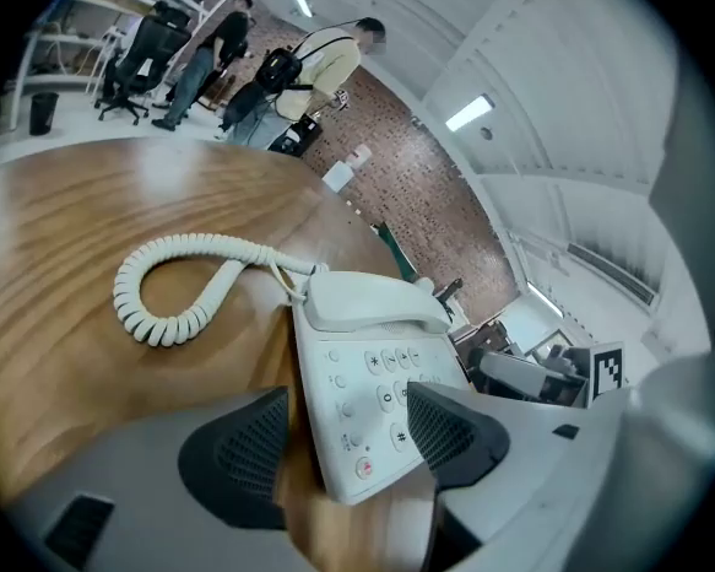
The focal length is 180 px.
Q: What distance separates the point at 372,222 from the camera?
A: 3.31 m
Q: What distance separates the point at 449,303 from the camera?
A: 3.72 m
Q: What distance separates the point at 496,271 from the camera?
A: 3.64 m
